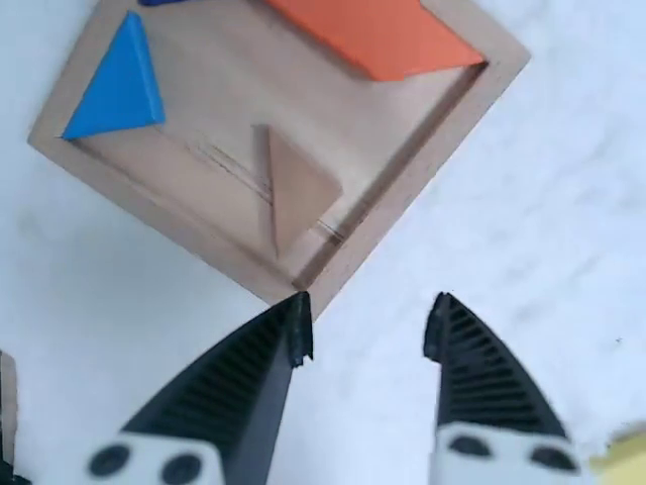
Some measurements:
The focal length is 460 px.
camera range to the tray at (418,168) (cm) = 17
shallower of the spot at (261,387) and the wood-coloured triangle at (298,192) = spot at (261,387)
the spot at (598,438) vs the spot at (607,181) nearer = spot at (607,181)
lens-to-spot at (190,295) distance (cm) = 19
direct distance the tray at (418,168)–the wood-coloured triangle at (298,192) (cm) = 5
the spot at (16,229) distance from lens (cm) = 18
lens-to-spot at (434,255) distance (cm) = 18
